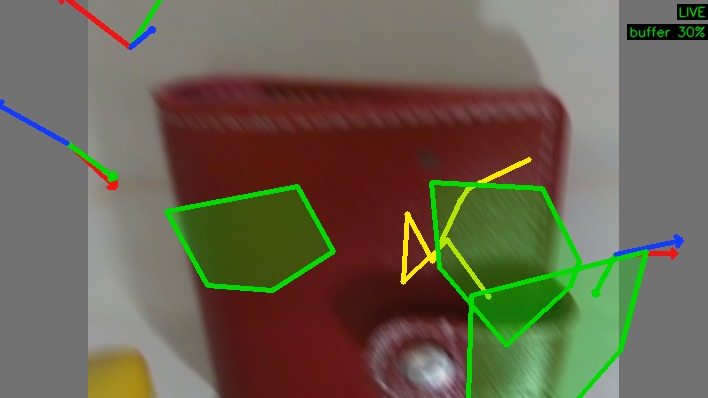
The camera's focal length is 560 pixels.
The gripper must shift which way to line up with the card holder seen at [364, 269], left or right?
left

